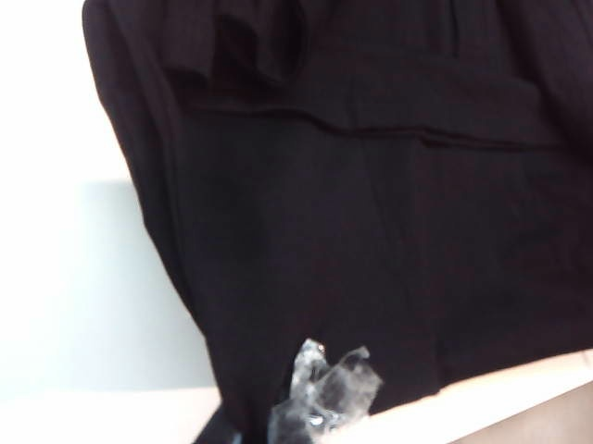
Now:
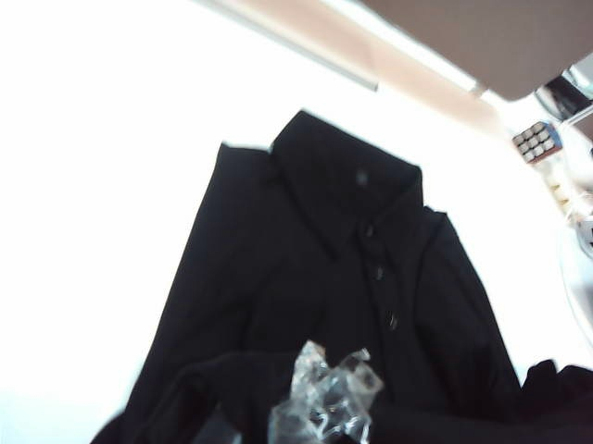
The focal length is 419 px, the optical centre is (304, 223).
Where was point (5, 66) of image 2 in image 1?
out of view
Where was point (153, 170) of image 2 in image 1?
out of view
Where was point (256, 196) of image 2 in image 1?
out of view
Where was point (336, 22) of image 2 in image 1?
out of view
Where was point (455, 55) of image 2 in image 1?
out of view
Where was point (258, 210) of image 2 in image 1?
out of view
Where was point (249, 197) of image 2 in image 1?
out of view
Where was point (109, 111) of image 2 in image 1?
out of view
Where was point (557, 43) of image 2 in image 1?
out of view
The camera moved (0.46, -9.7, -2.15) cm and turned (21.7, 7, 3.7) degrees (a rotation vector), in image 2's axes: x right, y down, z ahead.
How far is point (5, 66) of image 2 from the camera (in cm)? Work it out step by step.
Same point in image 1: out of view, so can't triangulate
Depth: about 25.6 cm
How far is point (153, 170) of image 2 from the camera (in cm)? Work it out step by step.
Same point in image 1: out of view, so can't triangulate
Depth: about 28.9 cm
